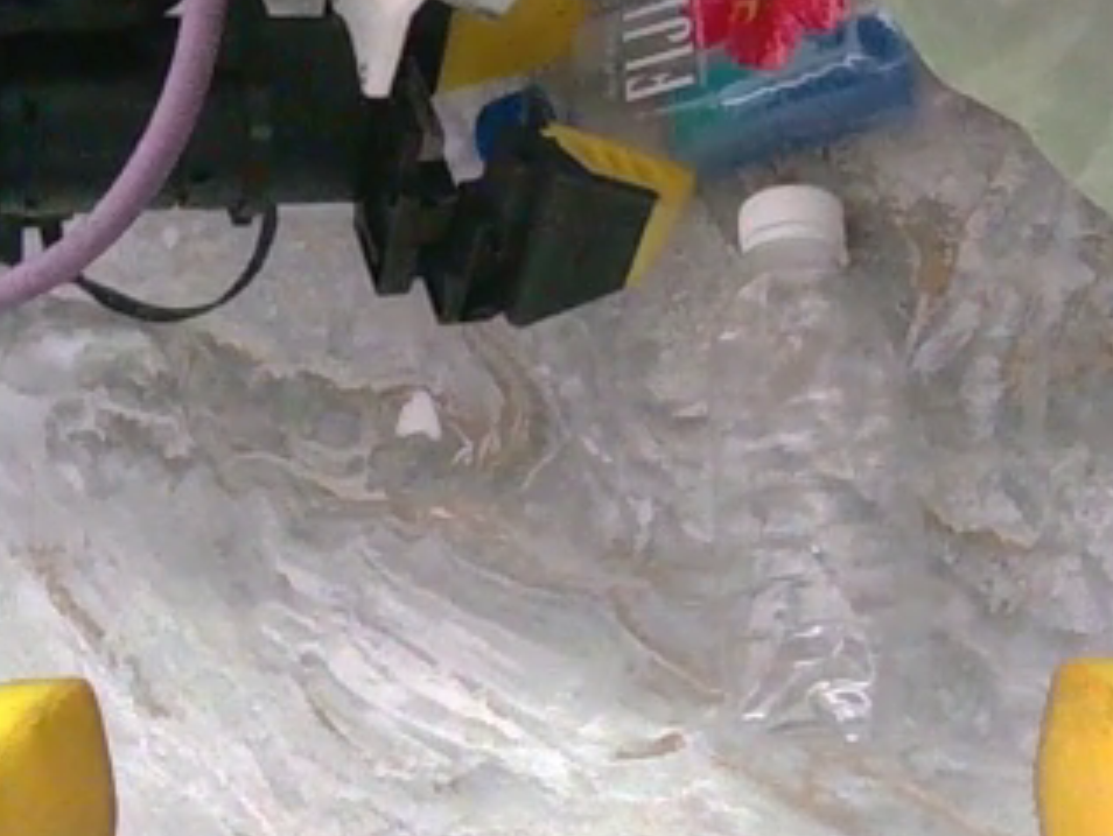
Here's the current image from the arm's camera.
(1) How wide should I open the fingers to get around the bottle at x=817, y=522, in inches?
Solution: 2.4 in
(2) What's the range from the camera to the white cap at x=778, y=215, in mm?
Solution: 408 mm
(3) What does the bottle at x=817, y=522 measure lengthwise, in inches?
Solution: 6.2 in
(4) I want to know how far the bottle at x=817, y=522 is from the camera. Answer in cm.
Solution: 40.7 cm
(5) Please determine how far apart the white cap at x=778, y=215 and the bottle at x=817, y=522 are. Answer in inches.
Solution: 3.6 in
